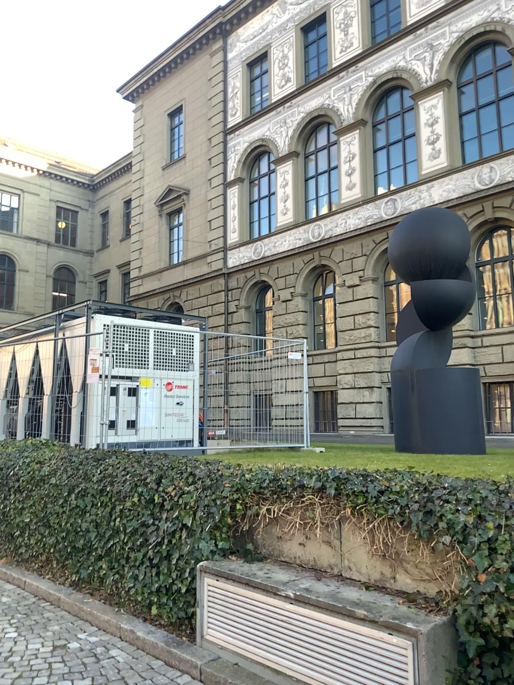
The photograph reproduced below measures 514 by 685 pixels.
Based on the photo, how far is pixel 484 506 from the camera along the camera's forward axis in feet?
9.08

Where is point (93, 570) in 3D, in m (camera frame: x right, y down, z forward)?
(-1.41, 2.04, 4.93)

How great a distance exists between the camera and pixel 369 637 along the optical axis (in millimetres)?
2816

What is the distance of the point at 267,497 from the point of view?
3.87 metres

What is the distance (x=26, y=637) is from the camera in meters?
4.03

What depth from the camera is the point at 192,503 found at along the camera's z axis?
4.27 metres

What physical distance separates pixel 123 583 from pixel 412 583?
2.52m

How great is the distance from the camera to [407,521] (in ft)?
10.1

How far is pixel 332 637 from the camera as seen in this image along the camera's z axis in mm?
2975

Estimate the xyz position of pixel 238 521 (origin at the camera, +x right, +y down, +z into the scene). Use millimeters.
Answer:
(-123, 1303, 3965)

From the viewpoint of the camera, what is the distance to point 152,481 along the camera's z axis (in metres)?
4.77

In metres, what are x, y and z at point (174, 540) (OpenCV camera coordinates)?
(-0.60, 1.51, 4.17)

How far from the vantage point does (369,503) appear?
10.8 ft

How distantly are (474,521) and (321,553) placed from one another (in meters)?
1.13
